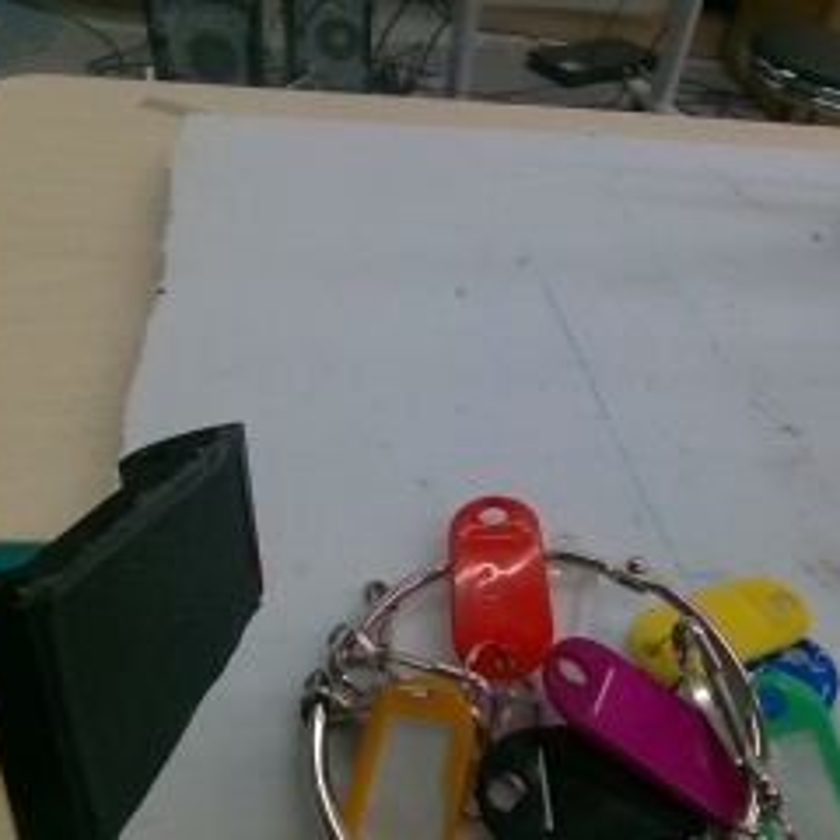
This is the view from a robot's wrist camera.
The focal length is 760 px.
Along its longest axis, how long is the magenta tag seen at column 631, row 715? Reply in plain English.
Measured along its longest side, the magenta tag seen at column 631, row 715 is about 4.3 cm.
